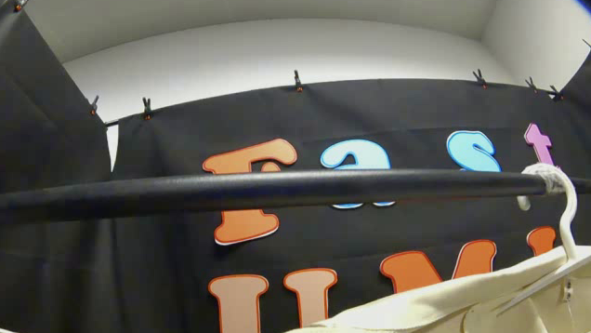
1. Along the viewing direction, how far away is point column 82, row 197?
approximately 103 mm
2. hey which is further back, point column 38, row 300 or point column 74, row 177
point column 74, row 177
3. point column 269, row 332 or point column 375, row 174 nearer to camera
point column 375, row 174
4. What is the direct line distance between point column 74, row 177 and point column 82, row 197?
approximately 691 mm
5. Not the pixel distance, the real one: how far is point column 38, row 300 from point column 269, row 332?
approximately 496 mm
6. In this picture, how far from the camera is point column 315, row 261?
approximately 619 mm
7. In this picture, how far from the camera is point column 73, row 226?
approximately 538 mm
